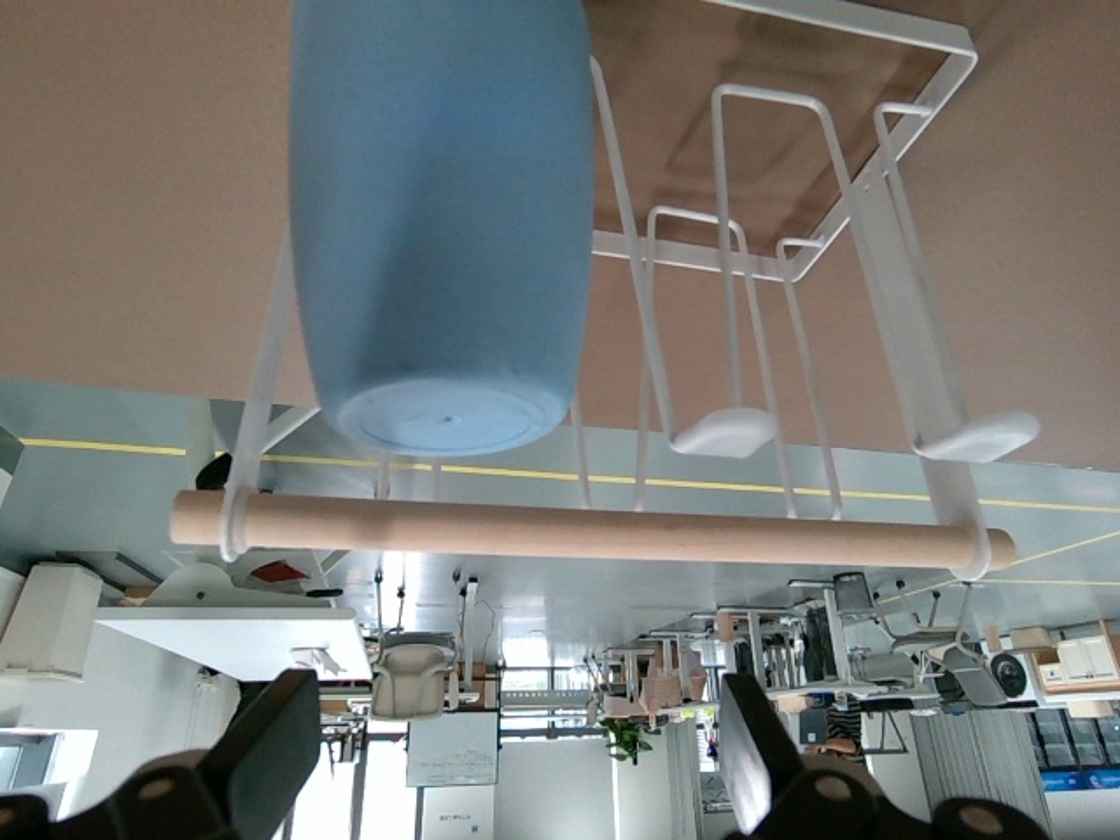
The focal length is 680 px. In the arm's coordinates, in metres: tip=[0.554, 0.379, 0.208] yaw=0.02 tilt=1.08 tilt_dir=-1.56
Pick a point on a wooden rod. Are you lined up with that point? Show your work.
Wooden rod: pixel (595, 531)
Where the gripper would land if it went straight down: (524, 508)
Error right in the picture ≈ 0.020 m
Error up in the picture ≈ -0.018 m
Picture right, in the arm's axes = (cos(yaw), sin(yaw)) = (cos(0.02), sin(0.02)) = (1.000, 0.020)
Picture up, in the arm's axes = (-sin(yaw), cos(yaw)) = (-0.020, 1.000)
Move = error right × picture right + error up × picture up = 0.020 × (1.000, 0.020) + (-0.018) × (-0.020, 1.000) = (0.020, -0.018) m
Goal = tip + move = (0.554, 0.379) + (0.020, -0.018) = (0.574, 0.361) m
Distance to move = √(0.020² + (-0.018)²) = 0.027 m
Lined up (within 0.02 m)? 0.027 ≥ 0.02, so no
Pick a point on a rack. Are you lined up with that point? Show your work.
Rack: pixel (875, 210)
Where the gripper would land if it went straight down: (524, 508)
Error right in the picture ≈ 0.144 m
Error up in the picture ≈ -0.052 m (measured in the arm's xy plane; from this camera angle, the point appears above the landing spot)
Picture right, in the arm's axes = (cos(yaw), sin(yaw)) = (cos(0.02), sin(0.02)) = (1.000, 0.020)
Picture up, in the arm's axes = (-sin(yaw), cos(yaw)) = (-0.020, 1.000)
Move = error right × picture right + error up × picture up = 0.144 × (1.000, 0.020) + (-0.052) × (-0.020, 1.000) = (0.145, -0.049) m
Goal = tip + move = (0.554, 0.379) + (0.145, -0.049) = (0.699, 0.330) m
Distance to move = √(0.145² + (-0.049)²) = 0.153 m
Lined up (within 0.02 m)? 0.153 ≥ 0.02, so no
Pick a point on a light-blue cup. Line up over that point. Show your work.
Light-blue cup: pixel (440, 210)
Where the gripper would land if it went straight down: (524, 508)
Error right in the picture ≈ -0.013 m
Error up in the picture ≈ 0.065 m
Picture right, in the arm's axes = (cos(yaw), sin(yaw)) = (cos(0.02), sin(0.02)) = (1.000, 0.020)
Picture up, in the arm's axes = (-sin(yaw), cos(yaw)) = (-0.020, 1.000)
Move = error right × picture right + error up × picture up = -0.013 × (1.000, 0.020) + 0.065 × (-0.020, 1.000) = (-0.014, 0.065) m
Goal = tip + move = (0.554, 0.379) + (-0.014, 0.065) = (0.540, 0.444) m
Distance to move = √((-0.014)² + 0.065²) = 0.066 m
Lined up before the move (within 0.02 m)? 0.066 ≥ 0.02, so no
